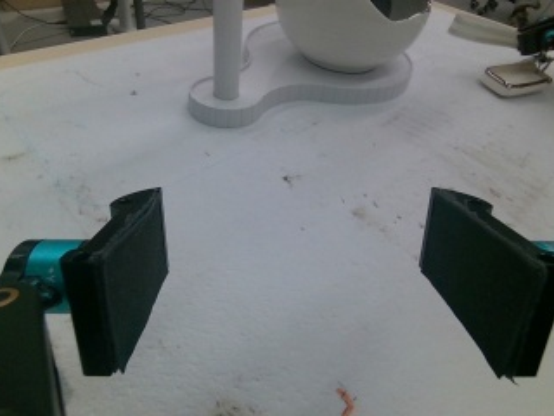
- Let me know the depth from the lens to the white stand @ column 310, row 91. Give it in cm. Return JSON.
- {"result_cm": 32.6}
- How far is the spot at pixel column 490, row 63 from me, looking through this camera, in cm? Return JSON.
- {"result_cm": 44.9}
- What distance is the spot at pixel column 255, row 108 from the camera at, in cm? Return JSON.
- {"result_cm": 29.2}
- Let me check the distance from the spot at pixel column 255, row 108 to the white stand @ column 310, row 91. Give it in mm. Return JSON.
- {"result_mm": 61}
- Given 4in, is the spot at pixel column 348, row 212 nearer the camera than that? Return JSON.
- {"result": false}
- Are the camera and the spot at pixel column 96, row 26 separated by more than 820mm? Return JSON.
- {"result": true}
